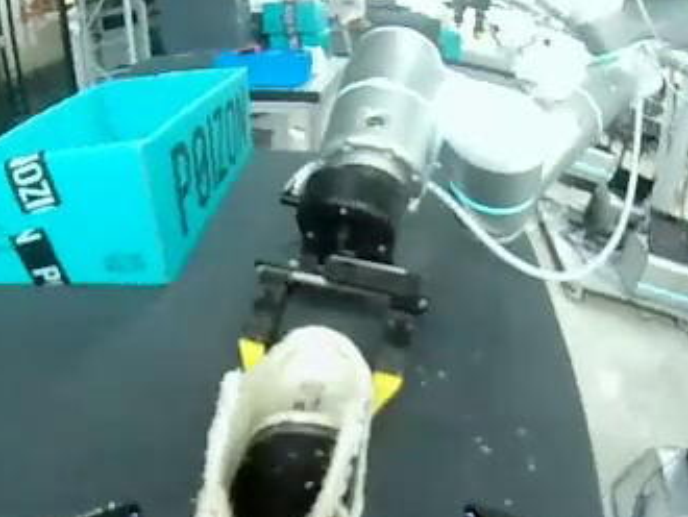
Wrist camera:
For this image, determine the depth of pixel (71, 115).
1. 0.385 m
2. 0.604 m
2
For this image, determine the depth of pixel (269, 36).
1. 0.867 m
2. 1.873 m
2
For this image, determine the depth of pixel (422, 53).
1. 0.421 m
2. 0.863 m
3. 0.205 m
1
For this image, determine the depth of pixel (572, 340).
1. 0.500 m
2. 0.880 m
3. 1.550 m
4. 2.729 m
3
